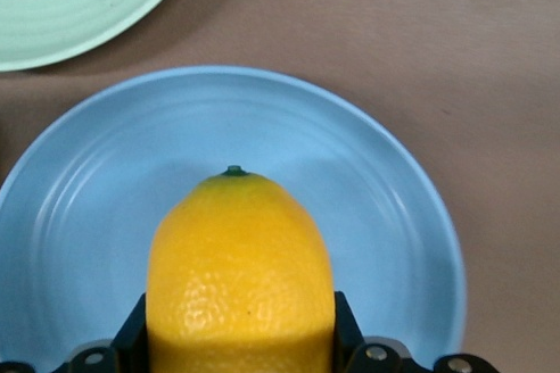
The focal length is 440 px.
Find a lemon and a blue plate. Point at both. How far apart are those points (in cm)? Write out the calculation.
Lemon: pixel (240, 311), depth ≈ 12.4 cm
Blue plate: pixel (81, 205), depth ≈ 18.3 cm
Difference in the image plane ≈ 7.4 cm
Depth difference = 18.3 - 12.4 = 5.9 cm
Total distance = √(difference in the image plane² + depth difference²) = √(7.4² + 5.9²) = 9.5 cm
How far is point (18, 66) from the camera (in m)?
0.157
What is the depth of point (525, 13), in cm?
17.8
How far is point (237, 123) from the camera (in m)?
0.177
